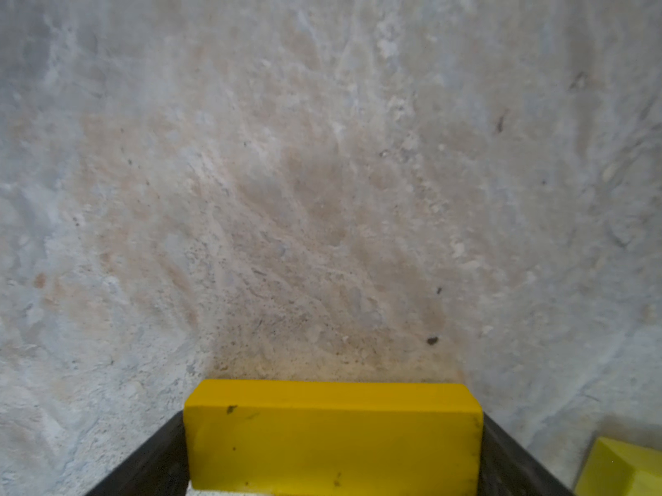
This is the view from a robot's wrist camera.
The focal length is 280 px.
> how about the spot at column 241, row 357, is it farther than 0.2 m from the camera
Nope.
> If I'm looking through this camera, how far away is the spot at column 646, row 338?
About 0.090 m.
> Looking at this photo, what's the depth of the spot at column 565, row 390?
About 0.093 m.
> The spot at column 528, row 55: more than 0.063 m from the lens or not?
Yep.
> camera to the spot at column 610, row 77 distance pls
About 0.083 m.
